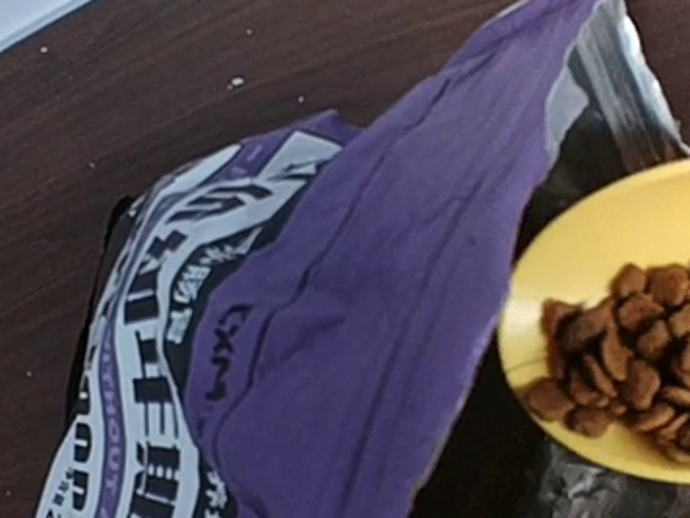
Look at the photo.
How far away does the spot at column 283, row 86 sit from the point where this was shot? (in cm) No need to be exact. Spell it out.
forty-six centimetres

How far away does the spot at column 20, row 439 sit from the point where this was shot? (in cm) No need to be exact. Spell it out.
forty centimetres

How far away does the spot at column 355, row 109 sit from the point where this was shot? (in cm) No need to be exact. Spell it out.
forty-four centimetres

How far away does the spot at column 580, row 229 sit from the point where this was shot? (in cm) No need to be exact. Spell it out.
twelve centimetres

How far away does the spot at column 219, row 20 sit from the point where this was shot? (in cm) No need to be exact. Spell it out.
fifty centimetres

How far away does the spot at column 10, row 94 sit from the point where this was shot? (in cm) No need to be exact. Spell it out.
fifty-three centimetres

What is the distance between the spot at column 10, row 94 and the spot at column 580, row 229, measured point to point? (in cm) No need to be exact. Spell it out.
fifty-five centimetres

